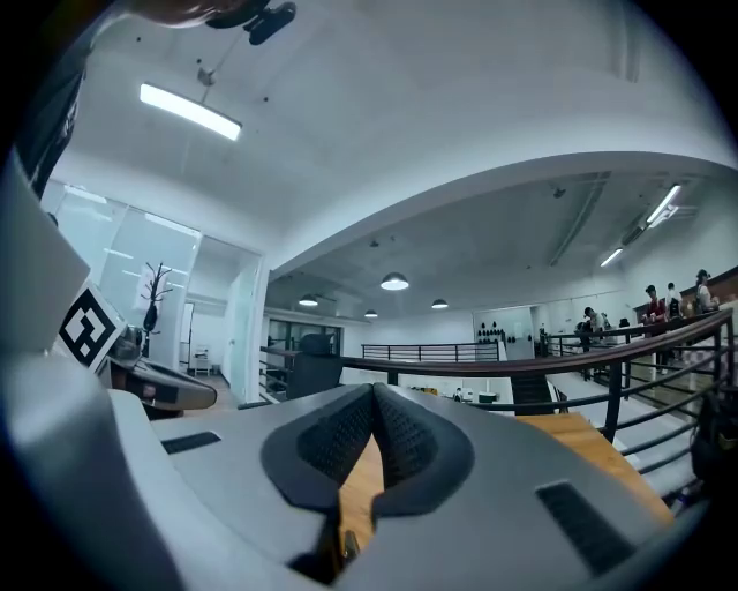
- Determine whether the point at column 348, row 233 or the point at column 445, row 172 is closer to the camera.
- the point at column 445, row 172
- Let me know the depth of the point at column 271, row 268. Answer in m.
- 2.62 meters
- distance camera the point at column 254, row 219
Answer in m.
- 2.38 meters
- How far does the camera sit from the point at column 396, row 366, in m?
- 1.07 meters
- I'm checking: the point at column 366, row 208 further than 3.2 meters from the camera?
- nope
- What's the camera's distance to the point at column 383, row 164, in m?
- 1.55 meters
